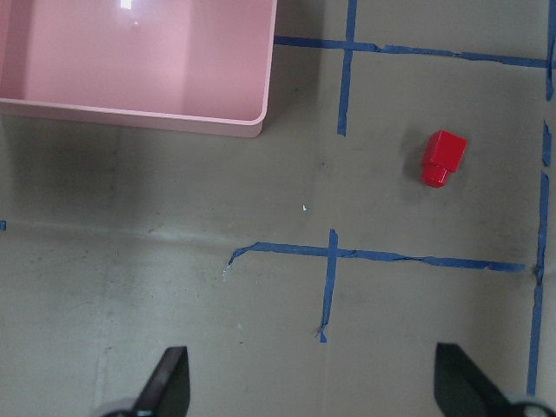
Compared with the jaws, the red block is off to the right.
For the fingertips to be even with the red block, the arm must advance 27.8 cm.
